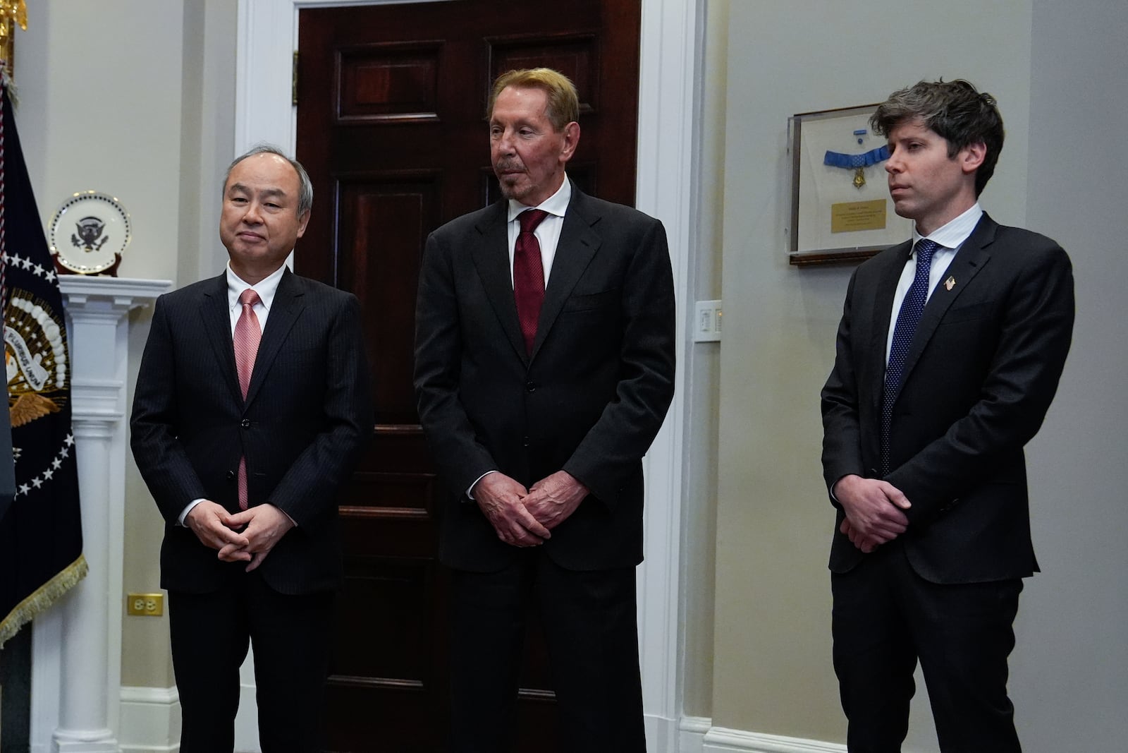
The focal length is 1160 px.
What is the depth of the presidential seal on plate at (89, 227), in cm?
365.6
